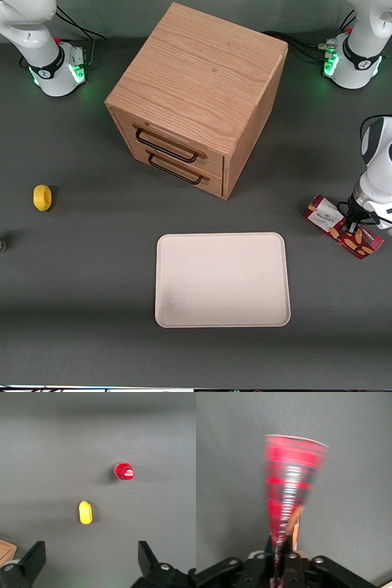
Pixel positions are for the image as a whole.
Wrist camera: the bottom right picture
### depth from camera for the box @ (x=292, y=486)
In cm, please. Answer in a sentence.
I'd say 18.6 centimetres.

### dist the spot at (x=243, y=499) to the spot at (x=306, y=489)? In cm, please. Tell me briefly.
About 8.9 centimetres, straight-line.

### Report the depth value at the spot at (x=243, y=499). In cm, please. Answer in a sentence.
I'd say 21.9 centimetres.

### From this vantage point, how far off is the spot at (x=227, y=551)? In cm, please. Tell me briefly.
Depth: 22.1 centimetres.

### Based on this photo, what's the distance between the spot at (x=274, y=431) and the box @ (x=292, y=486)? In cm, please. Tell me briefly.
8.5 centimetres

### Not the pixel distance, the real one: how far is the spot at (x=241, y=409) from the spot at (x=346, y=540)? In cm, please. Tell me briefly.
Roughly 24.0 centimetres.

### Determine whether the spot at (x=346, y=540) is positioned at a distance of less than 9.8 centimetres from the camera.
no

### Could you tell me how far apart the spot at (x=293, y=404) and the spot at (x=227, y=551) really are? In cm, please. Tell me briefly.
About 22.5 centimetres apart.

